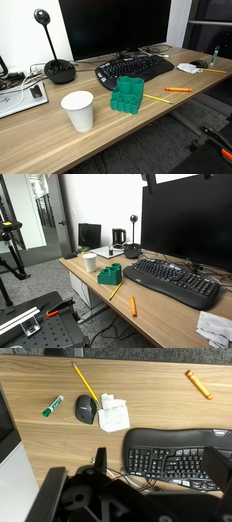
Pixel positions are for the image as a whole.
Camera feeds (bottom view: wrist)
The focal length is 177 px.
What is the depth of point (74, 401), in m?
0.583
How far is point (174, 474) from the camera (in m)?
0.642
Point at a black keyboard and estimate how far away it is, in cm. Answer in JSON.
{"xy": [172, 438], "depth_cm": 59.1}
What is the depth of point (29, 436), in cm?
69.0
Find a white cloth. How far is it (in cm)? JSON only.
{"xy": [114, 414], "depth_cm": 59.0}
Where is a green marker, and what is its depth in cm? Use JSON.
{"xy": [53, 406], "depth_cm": 51.5}
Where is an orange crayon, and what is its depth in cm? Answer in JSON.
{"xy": [198, 385], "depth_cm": 50.3}
